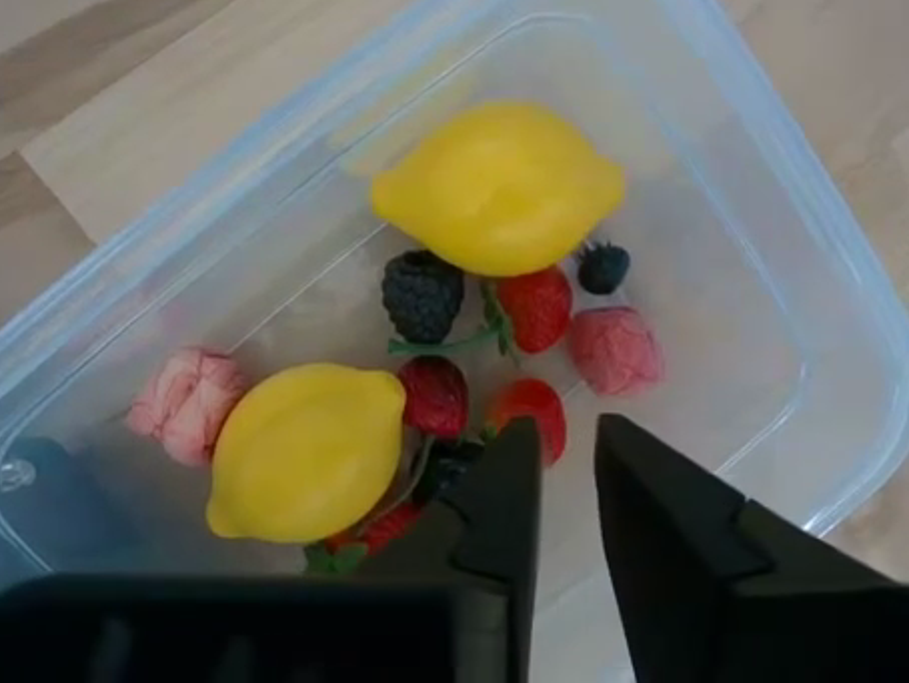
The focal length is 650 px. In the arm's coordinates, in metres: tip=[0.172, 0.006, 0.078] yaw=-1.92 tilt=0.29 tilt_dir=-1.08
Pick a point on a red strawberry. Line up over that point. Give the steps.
Red strawberry: at (527, 399)
Spot straight below the gripper: (469, 354)
Error right in the image ≈ 0.016 m
Error up in the image ≈ -0.012 m
Image right, in the arm's axes = (cos(yaw), sin(yaw)) = (cos(-1.92), sin(-1.92)) = (-0.342, -0.940)
Image up, in the arm's axes = (-sin(yaw), cos(yaw)) = (0.940, -0.342)
Move = error right · image right + error up · image up = 0.016 · (-0.342, -0.940) + (-0.012) · (0.940, -0.342) = (-0.017, -0.011) m
Goal = tip + move = (0.172, 0.006) + (-0.017, -0.011) = (0.155, -0.005) m
Distance to move = √((-0.017)² + (-0.011)²) = 0.02025 m
Lined up before the move (within 0.02 m)? 0.02025 ≥ 0.02, so no
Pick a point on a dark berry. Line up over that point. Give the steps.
Dark berry: at (425, 285)
Spot straight below the gripper: (469, 354)
Error right in the image ≈ -0.015 m
Error up in the image ≈ 0.022 m
Image right, in the arm's axes = (cos(yaw), sin(yaw)) = (cos(-1.92), sin(-1.92)) = (-0.342, -0.940)
Image up, in the arm's axes = (-sin(yaw), cos(yaw)) = (0.940, -0.342)
Move = error right · image right + error up · image up = -0.015 · (-0.342, -0.940) + 0.022 · (0.940, -0.342) = (0.026, 0.007) m
Goal = tip + move = (0.172, 0.006) + (0.026, 0.007) = (0.198, 0.013) m
Distance to move = √(0.026² + 0.007²) = 0.027 m
Lined up before the move (within 0.02 m)? 0.027 ≥ 0.02, so no
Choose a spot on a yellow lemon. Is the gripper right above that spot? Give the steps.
Yellow lemon: at (309, 439)
Spot straight below the gripper: (469, 354)
Error right in the image ≈ -0.045 m
Error up in the image ≈ -0.014 m
Image right, in the arm's axes = (cos(yaw), sin(yaw)) = (cos(-1.92), sin(-1.92)) = (-0.342, -0.940)
Image up, in the arm's axes = (-sin(yaw), cos(yaw)) = (0.940, -0.342)
Move = error right · image right + error up · image up = -0.045 · (-0.342, -0.940) + (-0.014) · (0.940, -0.342) = (0.002, 0.047) m
Goal = tip + move = (0.172, 0.006) + (0.002, 0.047) = (0.174, 0.053) m
Distance to move = √(0.002² + 0.047²) = 0.047 m
Lined up (within 0.02 m)? 0.047 ≥ 0.02, so no
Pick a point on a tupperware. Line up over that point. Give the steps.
Tupperware: at (585, 51)
Spot straight below the gripper: (469, 354)
Error right in the image ≈ 0.036 m
Error up in the image ≈ 0.090 m
Image right, in the arm's axes = (cos(yaw), sin(yaw)) = (cos(-1.92), sin(-1.92)) = (-0.342, -0.940)
Image up, in the arm's axes = (-sin(yaw), cos(yaw)) = (0.940, -0.342)
Move = error right · image right + error up · image up = 0.036 · (-0.342, -0.940) + 0.090 · (0.940, -0.342) = (0.072, -0.065) m
Goal = tip + move = (0.172, 0.006) + (0.072, -0.065) = (0.244, -0.059) m
Distance to move = √(0.072² + (-0.065)²) = 0.097 m
Lined up before the move (within 0.02 m)? 0.097 ≥ 0.02, so no
